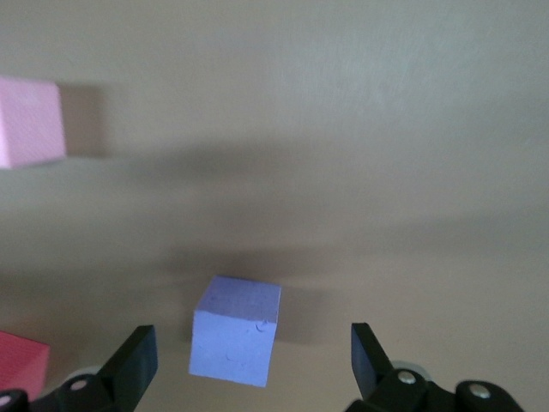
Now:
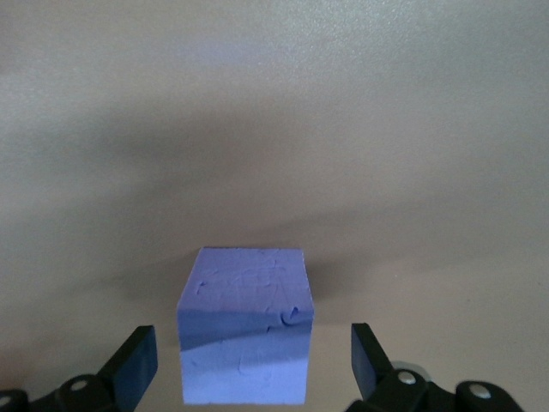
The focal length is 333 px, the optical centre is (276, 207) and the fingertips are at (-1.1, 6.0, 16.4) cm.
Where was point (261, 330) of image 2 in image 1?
[243, 331]
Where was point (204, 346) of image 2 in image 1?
[208, 337]
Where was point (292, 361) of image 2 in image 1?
[259, 355]
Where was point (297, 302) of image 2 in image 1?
[267, 317]
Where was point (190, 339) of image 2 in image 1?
[199, 331]
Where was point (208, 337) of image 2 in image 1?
[211, 331]
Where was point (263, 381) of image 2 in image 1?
[240, 366]
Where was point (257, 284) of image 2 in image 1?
[246, 303]
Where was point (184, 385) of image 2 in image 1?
[191, 361]
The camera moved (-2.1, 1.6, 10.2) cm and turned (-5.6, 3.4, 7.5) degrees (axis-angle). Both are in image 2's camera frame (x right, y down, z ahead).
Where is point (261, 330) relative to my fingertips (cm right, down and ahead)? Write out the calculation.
Same point in image 1: (243, 331)
Lens distortion: small
Corrected for the turn = (243, 331) rotated by (5.6, -3.4, -7.5) degrees = (238, 300)
Disparity in y = 300 - 330 = -30 px
Pixels from centre = 300 - 207 = 93 px
Depth = (focal length × move down - pixels from centre × move ahead) / disparity = (333 × 1.6 - 93 × 10.2) / (-30) = (532.8 - 948.6) / (-30) = -415.8 / (-30) = 13.9 cm
Right of the camera = (x - centre x) × depth / focal length = (261 - 276) × 13.9 / 333 = -0.6 cm
Down from the camera = (y - centre y) × depth / focal length = (330 - 207) × 13.9 / 333 = 5.1 cm
Offset = (right, down, depth) - fingertips = (-0.6, 5.1, 13.9) - (-1.1, 6.0, 16.4) = (0.5, -0.9, -2.5) cm
If I closed now, would that point be between the fingertips? maybe
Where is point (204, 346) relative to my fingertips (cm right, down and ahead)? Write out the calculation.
Same point in image 1: (208, 337)
Lens distortion: small
Corrected for the turn = (208, 337) rotated by (5.6, -3.4, -7.5) degrees = (205, 311)
Disparity in y = 311 - 346 = -35 px
Pixels from centre = 311 - 207 = 104 px
Depth = (focal length × move down - pixels from centre × move ahead) / disparity = (333 × 1.6 - 104 × 10.2) / (-35) = (532.8 - 1060.8) / (-35) = -528 / (-35) = 15.1 cm
Right of the camera = (x - centre x) × depth / focal length = (204 - 276) × 15.1 / 333 = -3.3 cm
Down from the camera = (y - centre y) × depth / focal length = (346 - 207) × 15.1 / 333 = 6.3 cm
Offset = (right, down, depth) - fingertips = (-3.3, 6.3, 15.1) - (-1.1, 6.0, 16.4) = (-2.2, 0.3, -1.3) cm
If I closed now, would that point be between the fingertips? maybe
